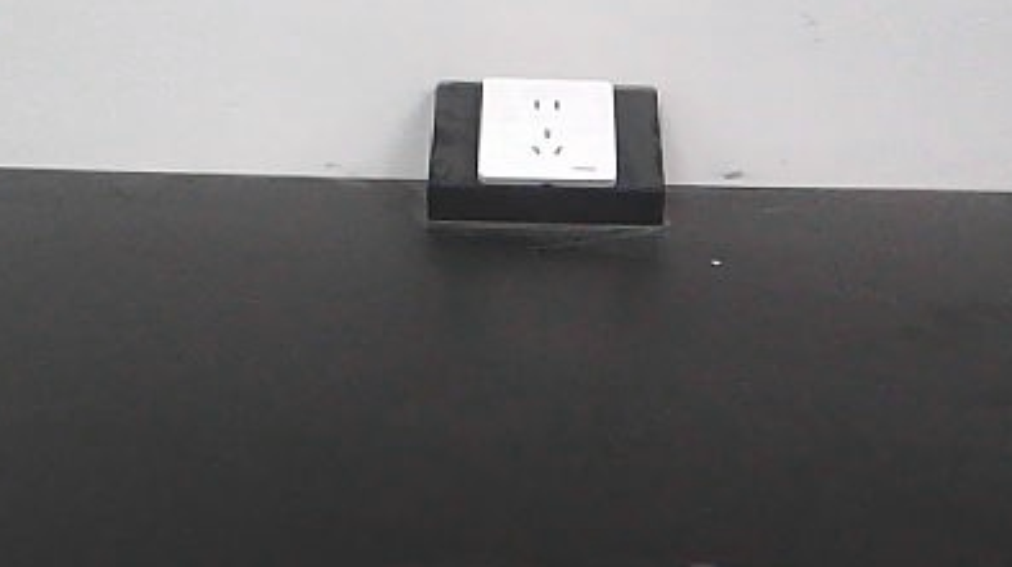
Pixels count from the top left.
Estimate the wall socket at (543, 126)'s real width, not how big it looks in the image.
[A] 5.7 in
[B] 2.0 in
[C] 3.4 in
C
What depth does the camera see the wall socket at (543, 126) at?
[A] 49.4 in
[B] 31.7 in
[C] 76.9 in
B
